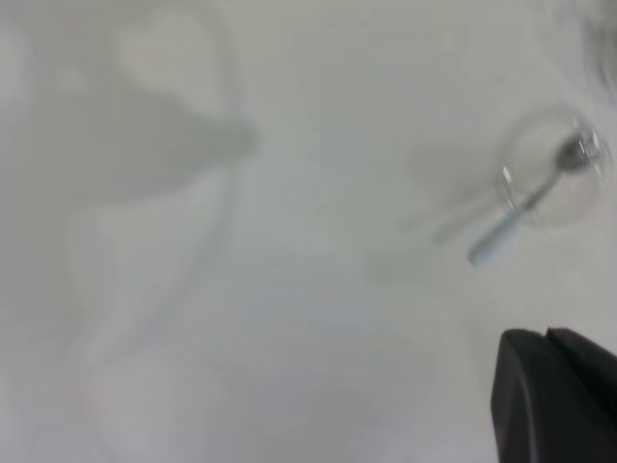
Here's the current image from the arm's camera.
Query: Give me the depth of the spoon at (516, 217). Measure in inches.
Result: 17.8
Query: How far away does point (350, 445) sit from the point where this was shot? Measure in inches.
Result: 17.9
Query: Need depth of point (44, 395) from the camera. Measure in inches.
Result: 15.0
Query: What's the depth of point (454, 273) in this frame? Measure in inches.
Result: 17.6
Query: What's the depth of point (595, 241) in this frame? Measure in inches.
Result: 18.8
